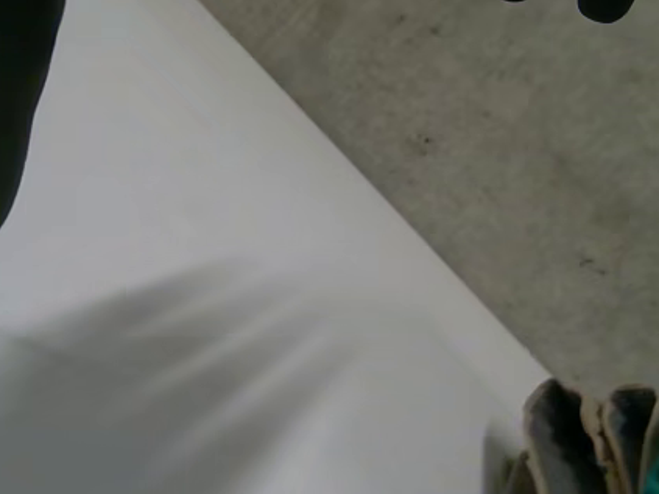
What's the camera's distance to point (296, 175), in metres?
about 0.528 metres
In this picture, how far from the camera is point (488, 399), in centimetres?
about 47.3 centimetres
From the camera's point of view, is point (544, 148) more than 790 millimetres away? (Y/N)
N
